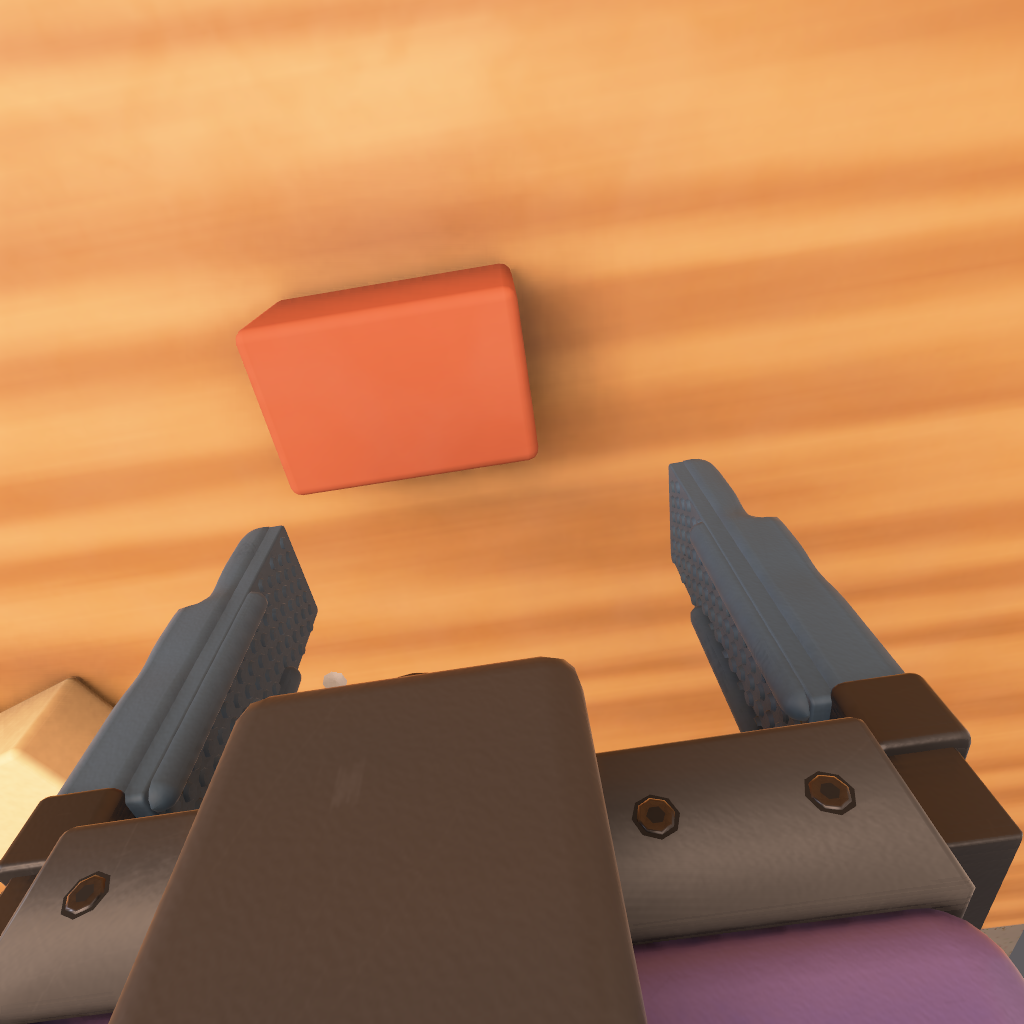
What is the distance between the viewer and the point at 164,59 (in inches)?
7.69

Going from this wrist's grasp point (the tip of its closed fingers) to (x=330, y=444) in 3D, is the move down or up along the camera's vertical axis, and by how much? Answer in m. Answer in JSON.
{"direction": "up", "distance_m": 0.030}

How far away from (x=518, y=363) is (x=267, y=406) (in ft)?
0.274

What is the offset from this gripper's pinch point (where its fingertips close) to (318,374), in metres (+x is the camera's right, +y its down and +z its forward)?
(-0.055, -0.051, 0.040)

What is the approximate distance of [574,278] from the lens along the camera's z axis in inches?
9.22

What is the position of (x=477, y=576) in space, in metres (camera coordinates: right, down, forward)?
(-0.017, 0.032, 0.303)

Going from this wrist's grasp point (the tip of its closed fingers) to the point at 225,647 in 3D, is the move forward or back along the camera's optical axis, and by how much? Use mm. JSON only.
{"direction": "back", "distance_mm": 43}

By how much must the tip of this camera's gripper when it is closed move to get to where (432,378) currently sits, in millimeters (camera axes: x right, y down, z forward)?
(-19, -51, 42)

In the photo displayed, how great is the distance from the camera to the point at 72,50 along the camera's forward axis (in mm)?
193

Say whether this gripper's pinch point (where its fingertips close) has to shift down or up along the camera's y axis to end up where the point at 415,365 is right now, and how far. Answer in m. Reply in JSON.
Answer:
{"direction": "up", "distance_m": 0.054}

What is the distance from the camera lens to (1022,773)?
0.402 metres

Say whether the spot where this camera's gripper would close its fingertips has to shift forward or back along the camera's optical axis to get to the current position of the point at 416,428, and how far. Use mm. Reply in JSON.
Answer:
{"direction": "forward", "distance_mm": 51}

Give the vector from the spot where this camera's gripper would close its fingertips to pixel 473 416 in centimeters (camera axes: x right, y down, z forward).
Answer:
(-0.6, -3.9, 5.0)

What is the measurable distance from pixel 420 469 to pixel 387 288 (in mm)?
65

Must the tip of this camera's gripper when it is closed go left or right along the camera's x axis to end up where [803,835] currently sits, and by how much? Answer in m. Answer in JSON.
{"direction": "right", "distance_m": 0.035}

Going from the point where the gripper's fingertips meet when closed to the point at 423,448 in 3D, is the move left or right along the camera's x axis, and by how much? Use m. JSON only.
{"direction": "left", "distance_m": 0.023}

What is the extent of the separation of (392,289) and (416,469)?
0.063 m

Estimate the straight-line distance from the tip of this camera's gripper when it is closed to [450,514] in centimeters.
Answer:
12.8

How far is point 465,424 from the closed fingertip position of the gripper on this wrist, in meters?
0.063

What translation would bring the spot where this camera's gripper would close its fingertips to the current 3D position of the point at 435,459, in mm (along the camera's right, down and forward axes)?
(-19, -26, 57)
